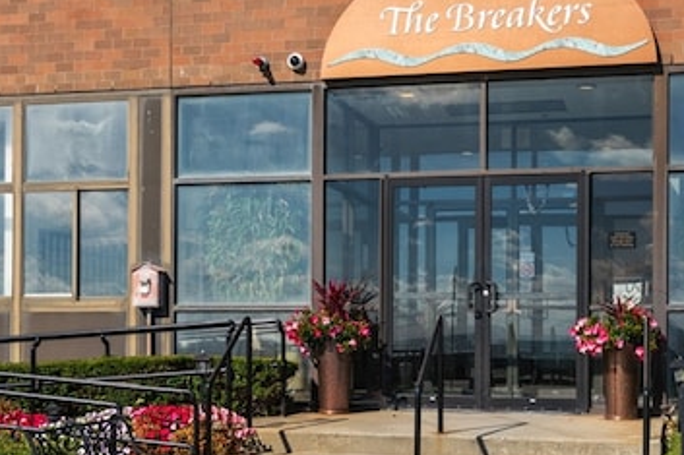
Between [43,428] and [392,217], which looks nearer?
[43,428]

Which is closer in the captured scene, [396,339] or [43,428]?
[43,428]

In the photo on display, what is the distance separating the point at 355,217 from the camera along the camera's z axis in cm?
1343

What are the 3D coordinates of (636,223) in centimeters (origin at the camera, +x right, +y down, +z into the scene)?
(277, -4, 1265)

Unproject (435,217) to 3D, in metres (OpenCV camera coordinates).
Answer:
(0.91, -0.09, 13.13)

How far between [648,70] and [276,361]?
14.5 feet

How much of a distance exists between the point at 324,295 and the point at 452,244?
4.46 ft

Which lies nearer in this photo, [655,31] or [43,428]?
[43,428]

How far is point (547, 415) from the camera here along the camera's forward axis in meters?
12.3

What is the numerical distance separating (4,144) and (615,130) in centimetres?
646

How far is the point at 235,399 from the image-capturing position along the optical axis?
12.0 m

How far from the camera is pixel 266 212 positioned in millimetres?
13725

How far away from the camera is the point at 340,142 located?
1351 cm

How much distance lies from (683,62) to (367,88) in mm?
3065

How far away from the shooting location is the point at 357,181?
13.4 meters

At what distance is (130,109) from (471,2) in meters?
3.74

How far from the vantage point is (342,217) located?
44.2 ft

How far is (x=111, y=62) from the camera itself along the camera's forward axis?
1408 centimetres

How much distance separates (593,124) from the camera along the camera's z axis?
41.9 feet

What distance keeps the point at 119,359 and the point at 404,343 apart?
274cm

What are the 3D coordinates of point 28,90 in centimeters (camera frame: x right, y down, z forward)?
(-334, -146, 1434)
